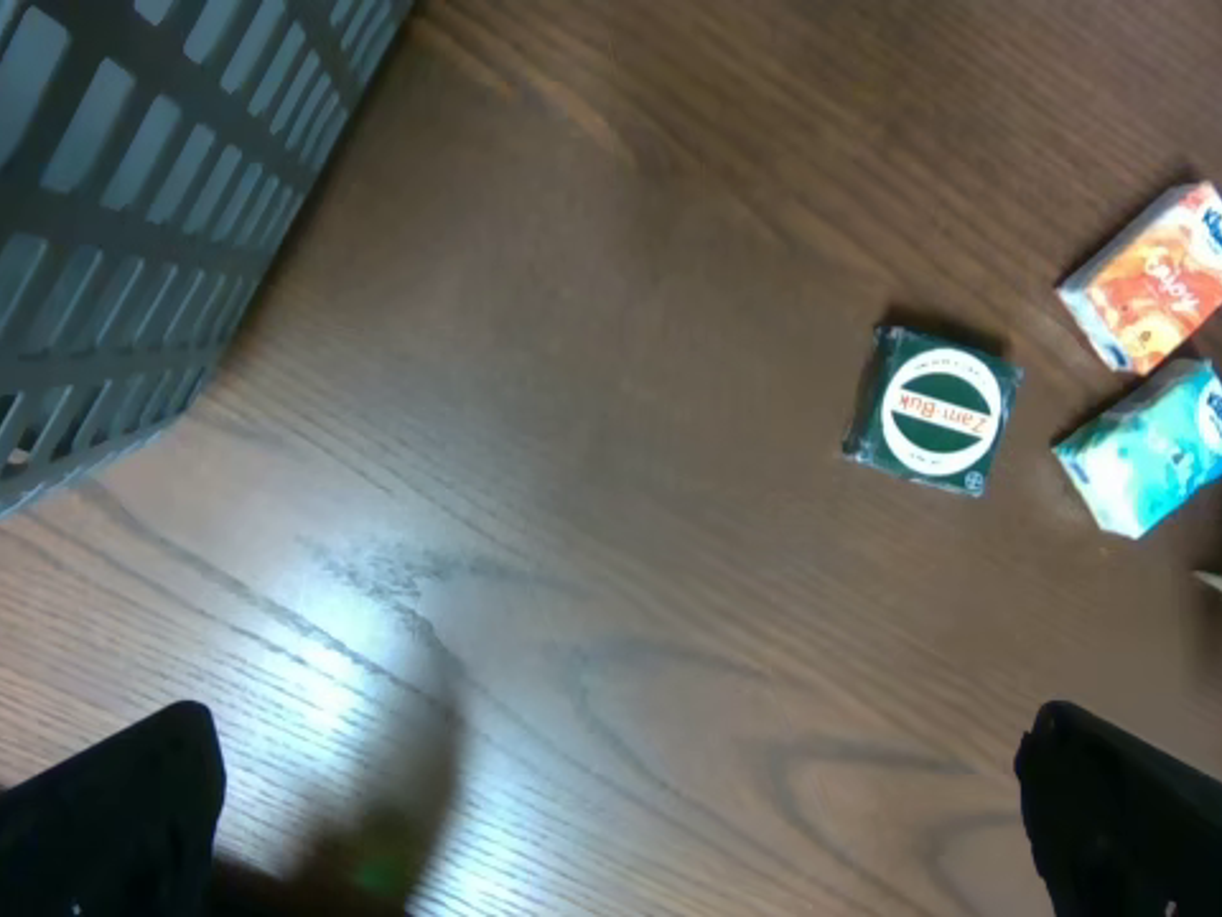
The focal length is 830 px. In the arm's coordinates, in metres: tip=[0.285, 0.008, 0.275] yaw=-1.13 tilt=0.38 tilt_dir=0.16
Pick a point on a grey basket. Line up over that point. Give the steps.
Grey basket: pixel (103, 177)
Where the gripper would land: (542, 477)
Offset right in the picture ≈ -0.098 m
Offset up in the picture ≈ 0.085 m
Picture right, in the arm's axes = (cos(yaw), sin(yaw)) = (cos(-1.13), sin(-1.13)) = (0.427, -0.904)
Picture up, in the arm's axes = (-sin(yaw), cos(yaw)) = (0.904, 0.427)
Move = offset right × picture right + offset up × picture up = -0.098 × (0.427, -0.904) + 0.085 × (0.904, 0.427) = (0.035, 0.125) m
Target = tip + move = (0.285, 0.008) + (0.035, 0.125) = (0.320, 0.133) m
Length of the move = √(0.035² + 0.125²) = 0.130 m
Lined up before moving (within 0.02 m)? 0.130 ≥ 0.02, so no
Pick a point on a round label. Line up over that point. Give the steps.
Round label: pixel (945, 398)
Where the gripper would land: (542, 477)
Offset right in the picture ≈ 0.175 m
Offset up in the picture ≈ 0.039 m
Picture right, in the arm's axes = (cos(yaw), sin(yaw)) = (cos(-1.13), sin(-1.13)) = (0.427, -0.904)
Picture up, in the arm's axes = (-sin(yaw), cos(yaw)) = (0.904, 0.427)
Move = offset right × picture right + offset up × picture up = 0.175 × (0.427, -0.904) + 0.039 × (0.904, 0.427) = (0.110, -0.142) m
Target = tip + move = (0.285, 0.008) + (0.110, -0.142) = (0.395, -0.134) m
Length of the move = √(0.110² + (-0.142)²) = 0.180 m
Lined up before moving (within 0.02 m)? 0.180 ≥ 0.02, so no
